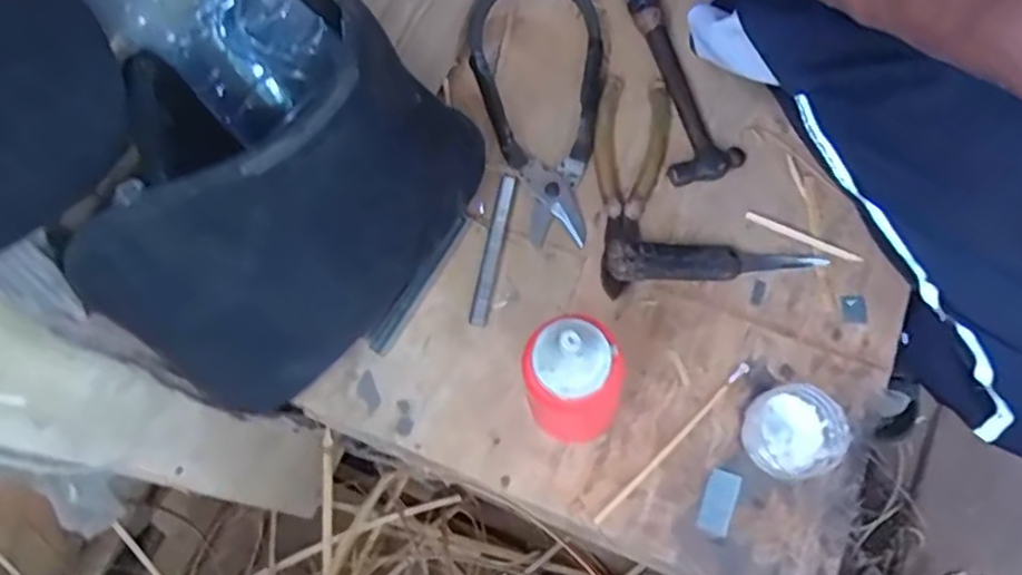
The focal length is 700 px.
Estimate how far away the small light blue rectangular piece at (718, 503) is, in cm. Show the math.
Edge pixels: (729, 471), (709, 535)
Real span: about 4.2 cm
Span in pixels = sqrt((729 - 709)^2 + (535 - 471)^2) = 67 px
Distance from the camera = focal length * real span / span in pixels = 700 * 4.2 / 67 = 43.9 cm
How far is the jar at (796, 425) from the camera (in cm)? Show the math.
Edge pixels: (740, 433), (852, 434)
Real span: about 6.9 cm
Span in pixels = sqrt((852 - 740)^2 + (434 - 433)^2) = 112 px
Distance from the camera = focal length * real span / span in pixels = 700 * 6.9 / 112 = 43.1 cm
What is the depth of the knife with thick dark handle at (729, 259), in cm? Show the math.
Edge pixels: (605, 252), (827, 265)
Real span: about 15.0 cm
Span in pixels = sqrt((827 - 605)^2 + (265 - 252)^2) = 222 px
Distance from the camera = focal length * real span / span in pixels = 700 * 15.0 / 222 = 47.3 cm
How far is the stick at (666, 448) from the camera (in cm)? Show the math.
Edge pixels: (748, 363), (595, 524)
Real span: about 14.3 cm
Span in pixels = sqrt((748 - 595)^2 + (524 - 363)^2) = 222 px
Distance from the camera = focal length * real span / span in pixels = 700 * 14.3 / 222 = 45.1 cm
